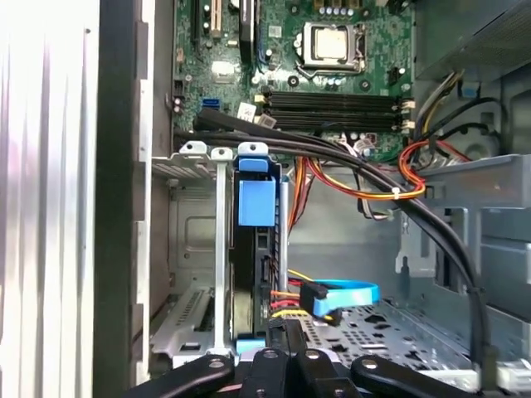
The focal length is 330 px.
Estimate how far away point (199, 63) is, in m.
0.326
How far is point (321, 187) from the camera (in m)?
0.351
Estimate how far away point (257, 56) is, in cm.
32.3
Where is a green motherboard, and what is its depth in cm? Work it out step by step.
Pixel: (211, 72)
Edges: (174, 64), (411, 64)
Span in pixels = 411 − 174 = 237 px
Actual span ≈ 24.5 cm
Distance = focal length × actual span ÷ span in pixels = 330 × 24.5 ÷ 237 = 34.1 cm
